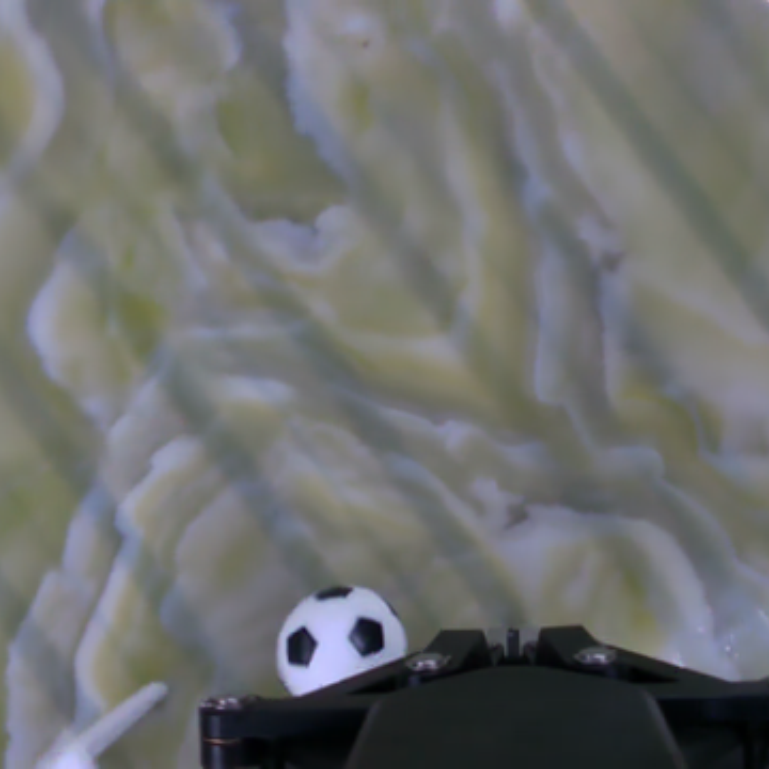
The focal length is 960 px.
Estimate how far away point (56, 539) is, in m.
0.290
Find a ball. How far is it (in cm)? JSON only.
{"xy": [342, 637], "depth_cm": 25.8}
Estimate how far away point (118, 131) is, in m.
0.293
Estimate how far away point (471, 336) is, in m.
0.292
